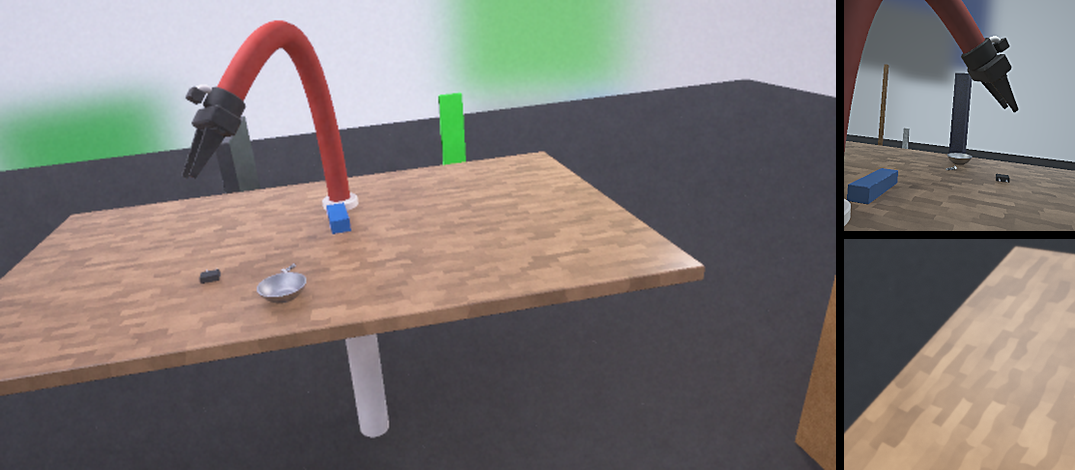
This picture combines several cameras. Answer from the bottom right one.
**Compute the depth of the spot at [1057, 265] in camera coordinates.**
The depth is 573 mm.

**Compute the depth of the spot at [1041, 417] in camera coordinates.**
The depth is 380 mm.

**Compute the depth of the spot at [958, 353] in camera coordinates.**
The depth is 490 mm.

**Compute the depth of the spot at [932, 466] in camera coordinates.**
The depth is 378 mm.

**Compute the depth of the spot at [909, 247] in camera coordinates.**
The depth is 2441 mm.

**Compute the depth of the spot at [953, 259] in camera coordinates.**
The depth is 2177 mm.

